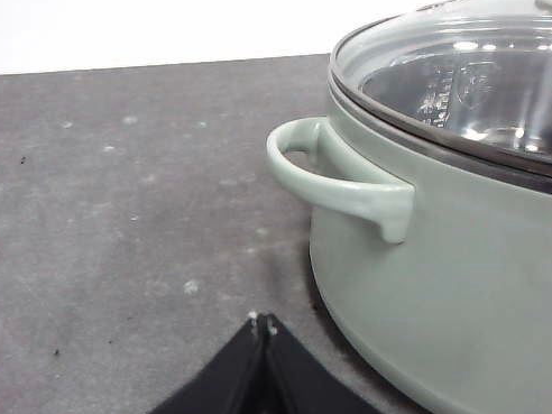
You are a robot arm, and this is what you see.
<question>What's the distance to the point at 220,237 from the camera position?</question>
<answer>36.3 centimeters</answer>
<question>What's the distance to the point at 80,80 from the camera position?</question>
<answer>66.5 centimeters</answer>
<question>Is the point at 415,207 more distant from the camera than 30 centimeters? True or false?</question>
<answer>False</answer>
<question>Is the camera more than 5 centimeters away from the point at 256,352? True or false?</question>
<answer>True</answer>
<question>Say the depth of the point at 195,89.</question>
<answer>63.0 centimeters</answer>
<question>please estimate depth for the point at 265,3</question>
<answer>72.0 centimeters</answer>
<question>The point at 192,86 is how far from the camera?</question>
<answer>63.9 centimeters</answer>
